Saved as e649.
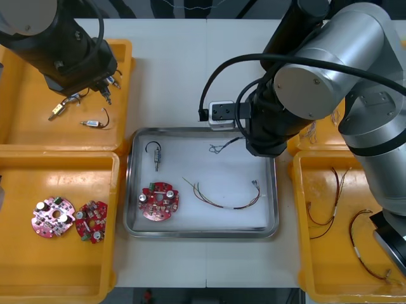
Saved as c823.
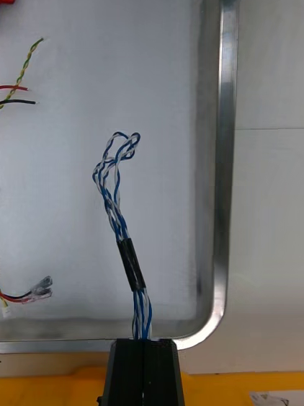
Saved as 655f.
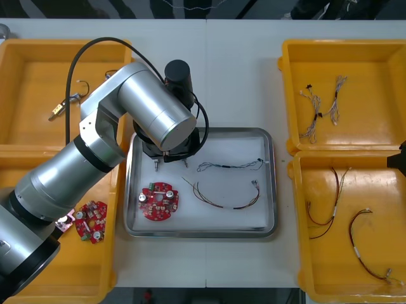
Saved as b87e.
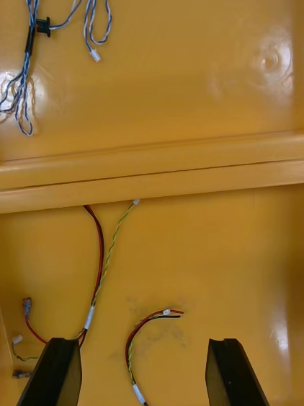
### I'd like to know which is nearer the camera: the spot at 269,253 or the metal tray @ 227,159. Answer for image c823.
The metal tray @ 227,159.

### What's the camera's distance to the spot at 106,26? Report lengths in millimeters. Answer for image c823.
193 mm or so.

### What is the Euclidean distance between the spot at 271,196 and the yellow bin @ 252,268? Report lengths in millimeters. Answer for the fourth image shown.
My estimate is 66 mm.

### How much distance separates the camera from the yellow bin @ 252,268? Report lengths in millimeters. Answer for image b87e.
258 mm.

